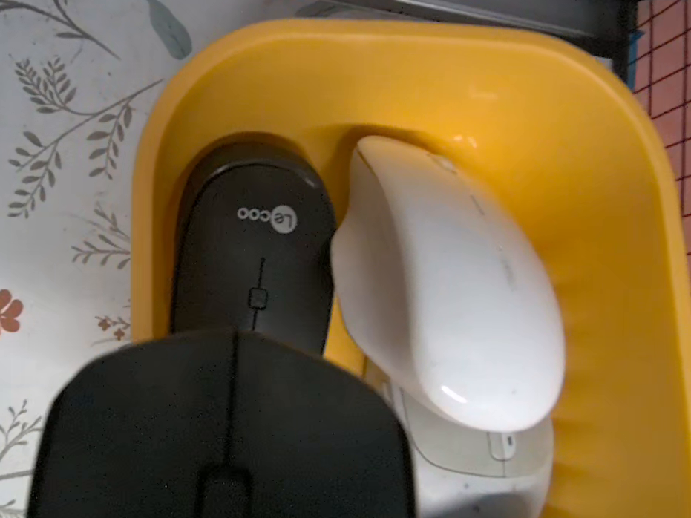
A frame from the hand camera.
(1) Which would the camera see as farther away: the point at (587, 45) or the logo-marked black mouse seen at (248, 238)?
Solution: The point at (587, 45).
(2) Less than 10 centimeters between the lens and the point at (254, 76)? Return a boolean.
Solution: False
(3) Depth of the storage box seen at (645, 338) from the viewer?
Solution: 18.0 centimeters.
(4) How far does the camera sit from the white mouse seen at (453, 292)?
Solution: 16.0 centimeters.
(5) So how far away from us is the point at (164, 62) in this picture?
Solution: 20.0 centimeters.
